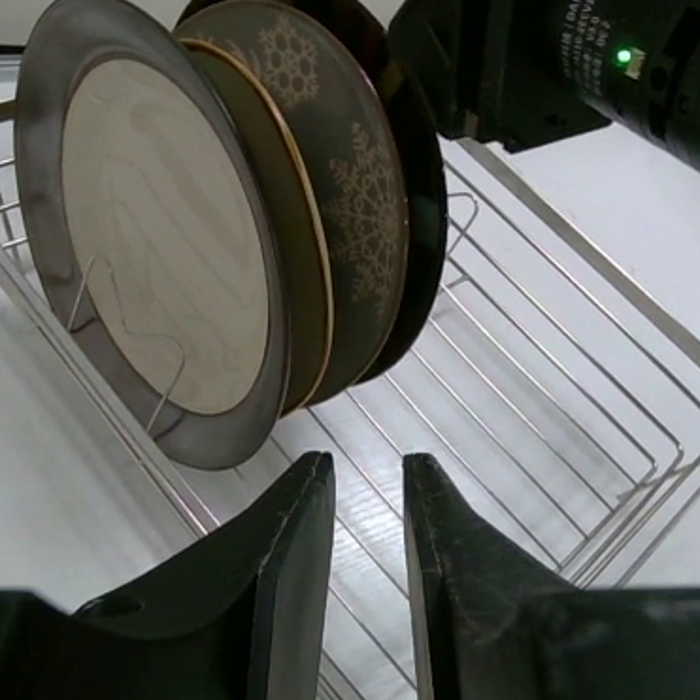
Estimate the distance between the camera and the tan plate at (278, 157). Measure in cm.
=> 30.3
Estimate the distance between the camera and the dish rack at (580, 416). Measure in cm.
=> 53.4
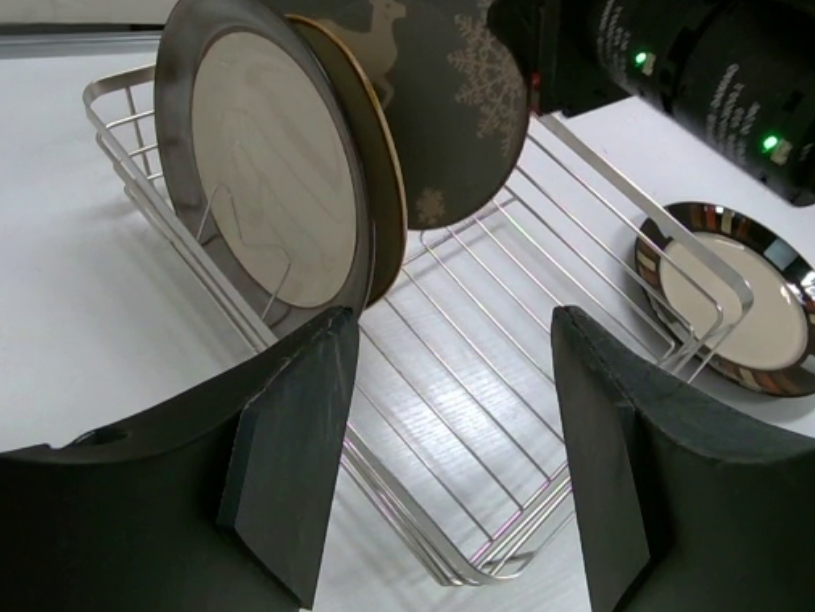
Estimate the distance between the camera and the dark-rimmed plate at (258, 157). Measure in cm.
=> 37.9
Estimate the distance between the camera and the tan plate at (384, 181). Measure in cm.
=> 33.4
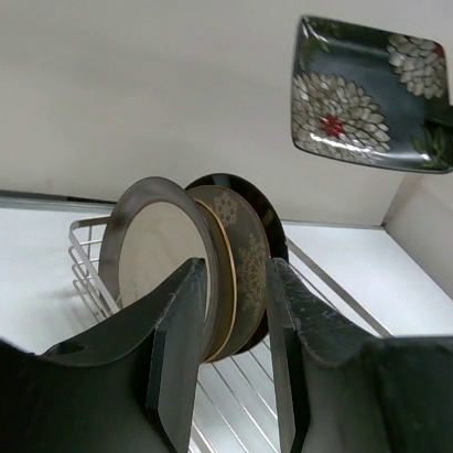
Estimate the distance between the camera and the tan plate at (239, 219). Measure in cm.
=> 47.9
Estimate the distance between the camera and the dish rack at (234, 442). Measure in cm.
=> 47.3
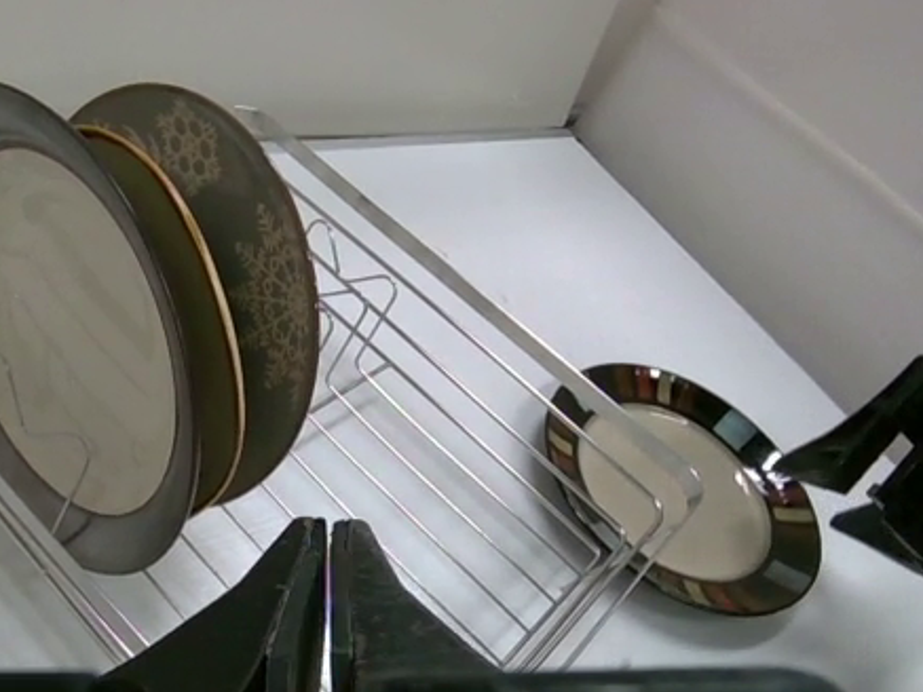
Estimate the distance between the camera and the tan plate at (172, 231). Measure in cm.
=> 33.1
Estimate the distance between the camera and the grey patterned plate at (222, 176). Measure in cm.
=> 35.8
